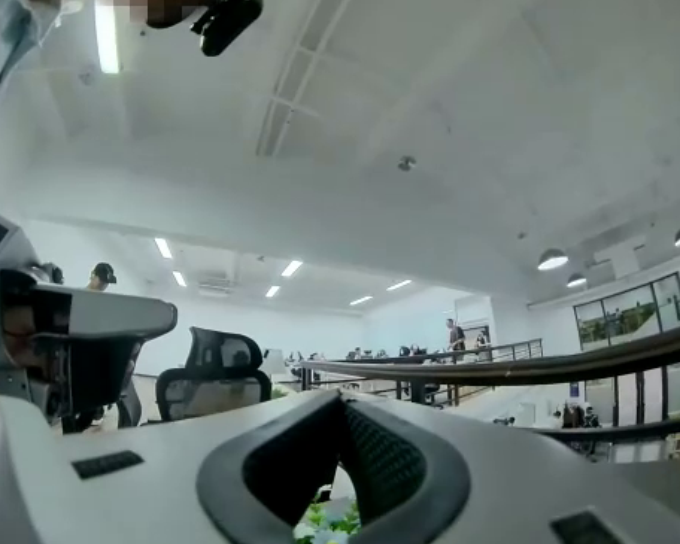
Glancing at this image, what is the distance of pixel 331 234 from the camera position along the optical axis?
2.761m

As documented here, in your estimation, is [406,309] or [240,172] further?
[406,309]

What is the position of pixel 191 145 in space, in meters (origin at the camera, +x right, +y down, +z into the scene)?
(-1.771, -1.529, 2.222)

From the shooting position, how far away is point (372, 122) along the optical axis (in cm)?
242.0

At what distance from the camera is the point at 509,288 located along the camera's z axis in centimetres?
458.3

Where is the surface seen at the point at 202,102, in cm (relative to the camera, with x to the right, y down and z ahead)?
(-149.2, -185.7, 189.5)

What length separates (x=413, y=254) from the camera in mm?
3328

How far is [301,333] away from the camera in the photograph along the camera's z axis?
5.856 meters

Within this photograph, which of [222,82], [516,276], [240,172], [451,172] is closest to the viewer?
[222,82]

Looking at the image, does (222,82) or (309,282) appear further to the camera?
(309,282)

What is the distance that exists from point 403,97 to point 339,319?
213.01 inches

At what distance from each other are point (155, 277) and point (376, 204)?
587.9cm

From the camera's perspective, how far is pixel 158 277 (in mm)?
5104

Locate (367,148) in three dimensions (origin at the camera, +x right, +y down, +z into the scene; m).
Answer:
(0.362, -1.638, 2.766)

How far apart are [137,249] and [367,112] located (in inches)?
225.36

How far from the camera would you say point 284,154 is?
279.3 cm

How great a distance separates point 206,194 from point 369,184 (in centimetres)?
221.7

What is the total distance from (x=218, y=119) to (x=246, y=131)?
1.201ft

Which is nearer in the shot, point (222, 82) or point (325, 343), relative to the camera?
point (222, 82)

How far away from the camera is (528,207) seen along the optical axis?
3.490 m

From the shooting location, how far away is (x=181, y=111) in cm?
192.6

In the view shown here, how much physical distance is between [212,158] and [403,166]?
2.165 meters

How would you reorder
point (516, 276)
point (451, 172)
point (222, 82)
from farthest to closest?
point (516, 276)
point (451, 172)
point (222, 82)
